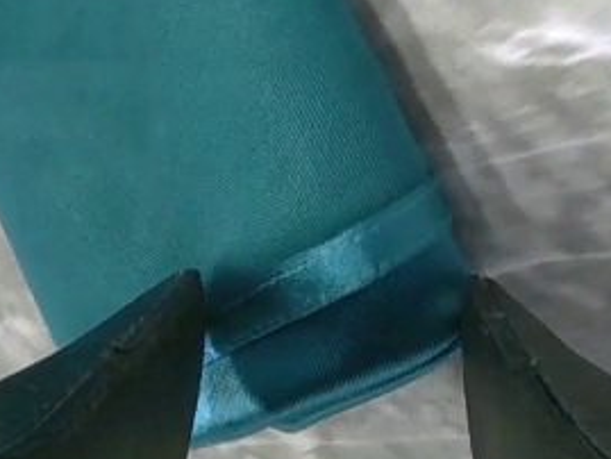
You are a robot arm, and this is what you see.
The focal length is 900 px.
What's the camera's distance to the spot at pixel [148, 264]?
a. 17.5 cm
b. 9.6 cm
a
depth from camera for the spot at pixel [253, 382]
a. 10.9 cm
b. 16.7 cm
b
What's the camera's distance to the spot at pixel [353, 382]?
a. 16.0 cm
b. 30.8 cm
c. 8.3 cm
a
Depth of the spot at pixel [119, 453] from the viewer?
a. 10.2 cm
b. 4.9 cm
a
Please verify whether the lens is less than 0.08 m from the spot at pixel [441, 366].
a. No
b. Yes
a
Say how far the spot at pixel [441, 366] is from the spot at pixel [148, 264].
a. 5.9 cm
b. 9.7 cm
a
